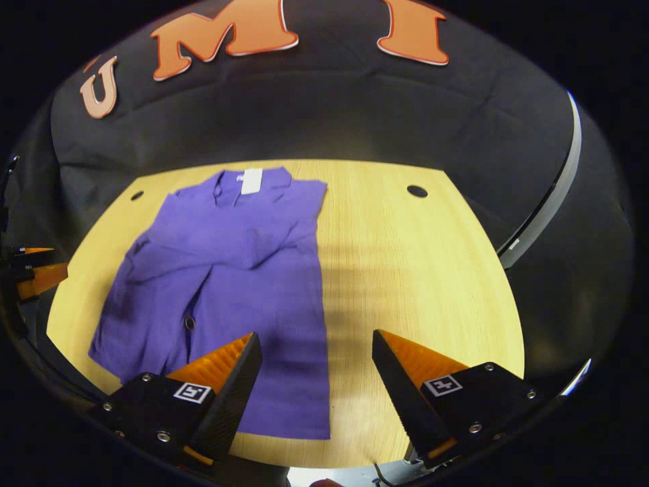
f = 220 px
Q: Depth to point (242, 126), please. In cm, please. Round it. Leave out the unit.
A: 45
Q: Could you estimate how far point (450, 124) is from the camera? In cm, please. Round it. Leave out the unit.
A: 40
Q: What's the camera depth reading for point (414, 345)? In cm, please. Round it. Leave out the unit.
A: 11
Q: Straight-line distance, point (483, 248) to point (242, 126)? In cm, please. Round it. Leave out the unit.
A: 65
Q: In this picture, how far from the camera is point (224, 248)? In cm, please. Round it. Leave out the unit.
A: 31
